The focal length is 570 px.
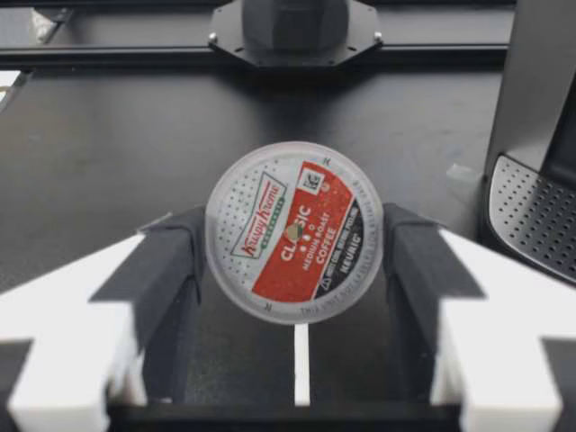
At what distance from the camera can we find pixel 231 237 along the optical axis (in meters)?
0.126

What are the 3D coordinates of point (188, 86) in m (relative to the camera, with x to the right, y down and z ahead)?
(-0.106, -0.151, 0.629)

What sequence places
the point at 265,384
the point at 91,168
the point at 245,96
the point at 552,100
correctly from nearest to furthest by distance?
1. the point at 265,384
2. the point at 552,100
3. the point at 91,168
4. the point at 245,96

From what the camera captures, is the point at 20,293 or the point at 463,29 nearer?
the point at 20,293

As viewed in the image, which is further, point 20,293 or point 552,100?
point 552,100

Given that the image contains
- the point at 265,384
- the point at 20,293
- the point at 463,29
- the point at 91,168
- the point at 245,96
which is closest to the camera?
the point at 20,293

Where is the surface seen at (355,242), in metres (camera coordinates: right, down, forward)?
(0.015, 0.004, 0.124)

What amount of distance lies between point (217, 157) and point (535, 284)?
0.472m

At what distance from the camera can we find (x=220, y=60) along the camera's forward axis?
25.93 inches

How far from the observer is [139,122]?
22.73 inches

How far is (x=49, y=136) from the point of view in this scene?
56.2 centimetres

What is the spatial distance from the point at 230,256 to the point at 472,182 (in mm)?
421

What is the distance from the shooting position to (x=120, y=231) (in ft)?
1.510

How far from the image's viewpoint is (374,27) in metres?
0.668

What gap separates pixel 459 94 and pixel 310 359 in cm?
37.3

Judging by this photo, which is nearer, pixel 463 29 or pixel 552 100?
pixel 552 100

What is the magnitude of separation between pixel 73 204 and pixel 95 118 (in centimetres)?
13.7

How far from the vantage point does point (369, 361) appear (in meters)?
0.372

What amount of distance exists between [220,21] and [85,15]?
8.32 inches

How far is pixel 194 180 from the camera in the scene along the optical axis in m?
0.509

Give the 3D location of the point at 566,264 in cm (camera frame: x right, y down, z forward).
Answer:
(19.2, 2.7, 39.0)

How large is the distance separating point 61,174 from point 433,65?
42.2 centimetres

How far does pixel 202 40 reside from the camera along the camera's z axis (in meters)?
0.712
